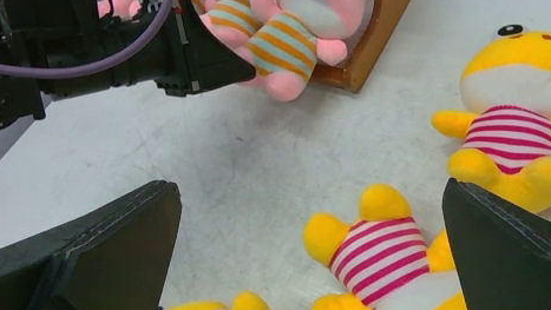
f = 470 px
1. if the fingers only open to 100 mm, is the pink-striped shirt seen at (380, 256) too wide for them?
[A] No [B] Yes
A
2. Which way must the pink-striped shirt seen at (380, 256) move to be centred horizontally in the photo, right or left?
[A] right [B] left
B
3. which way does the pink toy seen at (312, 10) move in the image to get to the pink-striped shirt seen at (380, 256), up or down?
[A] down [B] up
A
